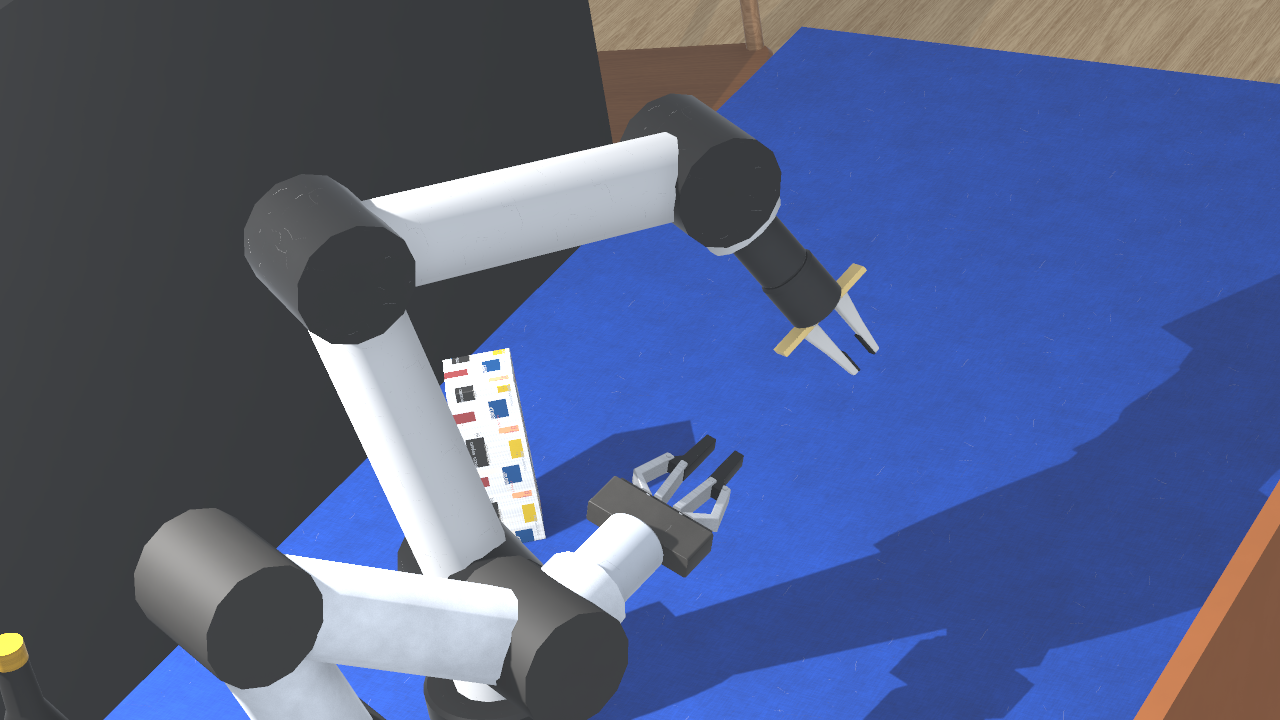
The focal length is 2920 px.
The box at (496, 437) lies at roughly 283 centimetres from the camera.
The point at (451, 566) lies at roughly 255 centimetres from the camera.
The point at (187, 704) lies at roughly 276 centimetres from the camera.
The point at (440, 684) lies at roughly 267 centimetres from the camera.
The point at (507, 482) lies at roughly 286 centimetres from the camera.
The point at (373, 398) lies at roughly 244 centimetres from the camera.
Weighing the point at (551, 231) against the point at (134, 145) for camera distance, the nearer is the point at (551, 231).
